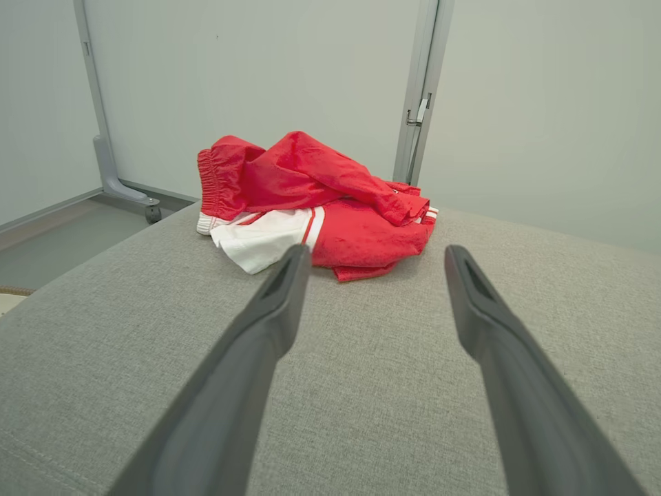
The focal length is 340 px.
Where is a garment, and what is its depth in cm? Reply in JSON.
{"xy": [361, 218], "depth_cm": 33.1}
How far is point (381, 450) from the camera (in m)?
0.207
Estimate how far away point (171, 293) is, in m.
0.299
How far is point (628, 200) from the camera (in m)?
0.713
